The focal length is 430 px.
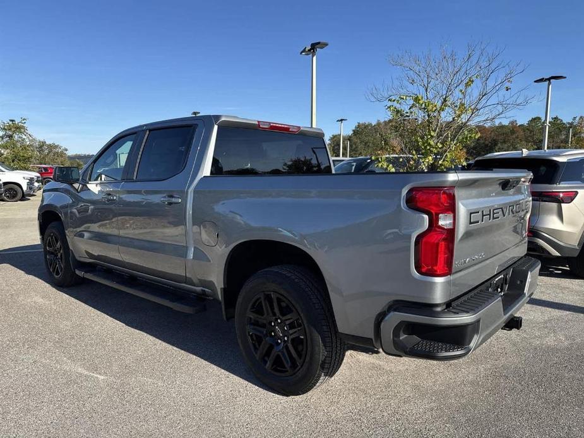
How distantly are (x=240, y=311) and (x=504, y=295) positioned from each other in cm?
187

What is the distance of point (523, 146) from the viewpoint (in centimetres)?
3634

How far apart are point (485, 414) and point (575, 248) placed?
3614 millimetres

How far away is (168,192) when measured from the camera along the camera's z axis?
3.61 m

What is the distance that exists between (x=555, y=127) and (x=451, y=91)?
139 feet

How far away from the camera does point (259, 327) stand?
10.1 ft

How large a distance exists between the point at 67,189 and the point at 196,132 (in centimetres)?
237

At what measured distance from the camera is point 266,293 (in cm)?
297

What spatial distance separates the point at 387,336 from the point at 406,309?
202 millimetres

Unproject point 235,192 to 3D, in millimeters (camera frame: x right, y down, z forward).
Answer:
(-407, -192, 3107)

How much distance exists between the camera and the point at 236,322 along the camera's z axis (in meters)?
3.17

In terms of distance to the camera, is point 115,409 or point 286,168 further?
point 286,168

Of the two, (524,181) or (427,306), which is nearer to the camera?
(427,306)

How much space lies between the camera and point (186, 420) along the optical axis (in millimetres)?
2672

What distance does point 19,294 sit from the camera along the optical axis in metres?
5.30

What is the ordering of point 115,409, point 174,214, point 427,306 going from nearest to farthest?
point 427,306 < point 115,409 < point 174,214

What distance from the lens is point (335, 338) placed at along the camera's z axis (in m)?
2.73

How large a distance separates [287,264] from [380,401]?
1.11 m

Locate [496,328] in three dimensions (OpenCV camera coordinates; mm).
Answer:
(1254, 672, 2662)

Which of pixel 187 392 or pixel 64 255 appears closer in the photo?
pixel 187 392

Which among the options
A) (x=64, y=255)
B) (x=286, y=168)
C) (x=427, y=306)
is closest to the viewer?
(x=427, y=306)

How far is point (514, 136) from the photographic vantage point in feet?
128

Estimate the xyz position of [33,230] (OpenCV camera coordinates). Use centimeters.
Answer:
(-635, 27, 1065)
